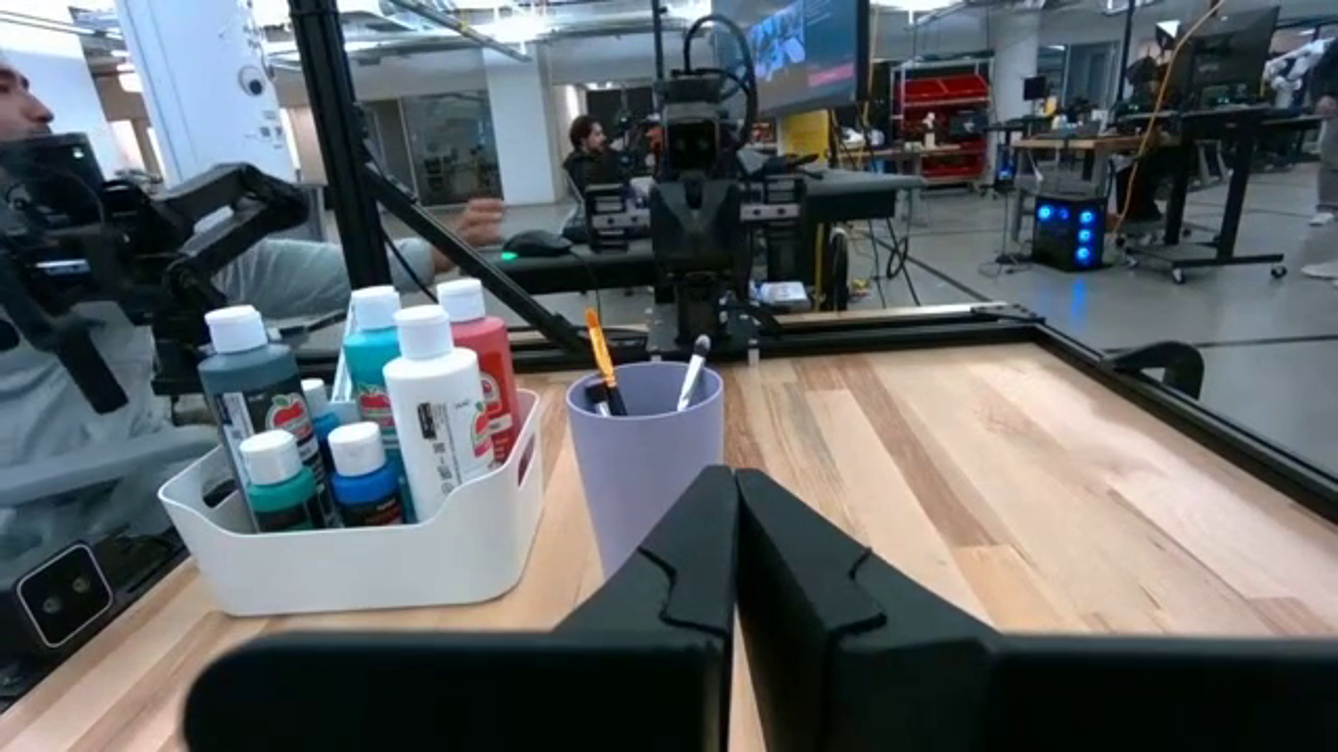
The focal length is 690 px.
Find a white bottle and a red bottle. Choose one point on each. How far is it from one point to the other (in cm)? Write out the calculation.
White bottle: at (433, 387), depth: about 35.0 cm
Red bottle: at (475, 326), depth: about 41.8 cm
Difference across the image: about 3.7 cm
Depth difference = 41.8 - 35.0 = 6.8 cm
Total distance = sqrt(difference across the image^2 + depth difference^2) = sqrt(3.7^2 + 6.8^2) = 7.7 cm
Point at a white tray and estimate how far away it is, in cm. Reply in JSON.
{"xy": [448, 560], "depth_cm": 37.5}
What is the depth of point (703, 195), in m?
0.54
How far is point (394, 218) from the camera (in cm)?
75.5
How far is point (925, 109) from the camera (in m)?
4.96
